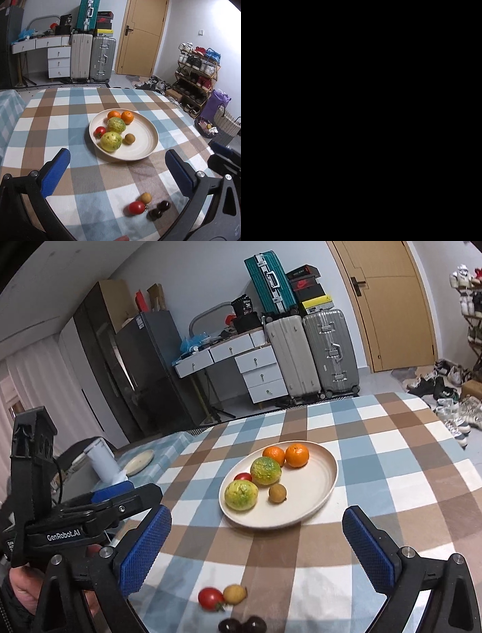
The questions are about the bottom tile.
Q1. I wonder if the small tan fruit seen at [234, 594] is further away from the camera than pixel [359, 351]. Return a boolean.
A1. False

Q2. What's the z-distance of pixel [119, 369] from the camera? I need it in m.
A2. It's 2.207 m away.

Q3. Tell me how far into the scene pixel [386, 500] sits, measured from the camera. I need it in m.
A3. 0.221 m or so.

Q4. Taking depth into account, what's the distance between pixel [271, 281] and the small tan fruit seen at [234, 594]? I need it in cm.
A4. approx 190.8 cm

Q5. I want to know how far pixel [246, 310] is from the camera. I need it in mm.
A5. The depth is 1580 mm.

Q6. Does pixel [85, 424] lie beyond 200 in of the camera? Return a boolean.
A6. False

